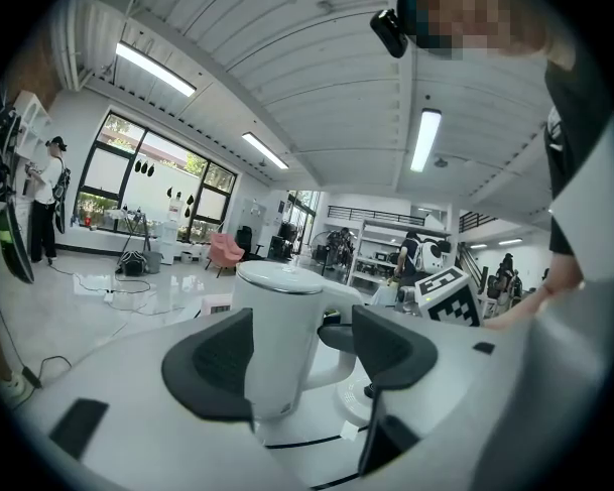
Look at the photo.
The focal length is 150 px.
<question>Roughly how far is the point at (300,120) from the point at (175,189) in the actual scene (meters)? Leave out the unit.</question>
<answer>2.91</answer>
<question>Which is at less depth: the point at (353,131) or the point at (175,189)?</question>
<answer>point at (353,131)</answer>
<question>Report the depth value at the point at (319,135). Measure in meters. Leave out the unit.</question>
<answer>2.14</answer>
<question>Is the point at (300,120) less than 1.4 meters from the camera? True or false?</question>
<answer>false</answer>
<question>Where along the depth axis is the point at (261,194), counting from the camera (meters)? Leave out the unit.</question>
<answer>4.40</answer>
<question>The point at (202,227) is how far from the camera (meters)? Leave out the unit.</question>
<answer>3.33</answer>
